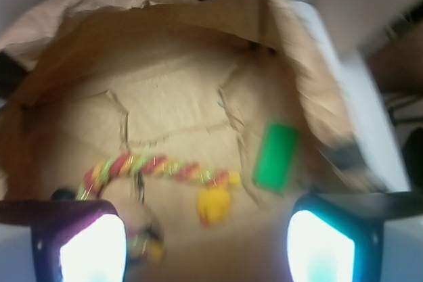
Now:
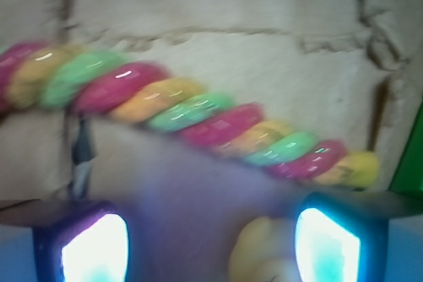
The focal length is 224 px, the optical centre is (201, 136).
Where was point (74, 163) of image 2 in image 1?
[140, 188]
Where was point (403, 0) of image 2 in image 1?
[242, 101]
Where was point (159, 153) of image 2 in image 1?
[168, 178]
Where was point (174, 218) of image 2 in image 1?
[178, 199]
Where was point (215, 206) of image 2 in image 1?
[191, 192]
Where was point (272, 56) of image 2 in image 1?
[198, 136]
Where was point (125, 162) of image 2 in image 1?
[157, 184]
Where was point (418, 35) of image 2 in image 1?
[250, 112]
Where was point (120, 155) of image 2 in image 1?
[154, 182]
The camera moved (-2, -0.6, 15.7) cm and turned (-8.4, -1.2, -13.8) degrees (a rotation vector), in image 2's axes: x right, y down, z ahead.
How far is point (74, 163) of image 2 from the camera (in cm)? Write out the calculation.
In image 1: (140, 188)
Lens distortion: small
Without the rotation = (140, 188) rotated by (8.4, 1.2, 13.8) degrees = (140, 139)
Disparity in x = 140 − 74 = 66 px
Pixels from centre = 140 − 201 = -61 px
Depth = (focal length × move right − pixels from centre × move ahead) ÷ disparity = (224 × (-2) − (-61) × 15.7) ÷ 66 = (-448 − (-957.7)) ÷ 66 = 509.7 ÷ 66 = 7.7 cm
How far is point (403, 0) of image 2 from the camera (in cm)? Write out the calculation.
In image 1: (242, 101)
Lens distortion: too large to triangulate
Depth by eye ≈ 7.7 cm
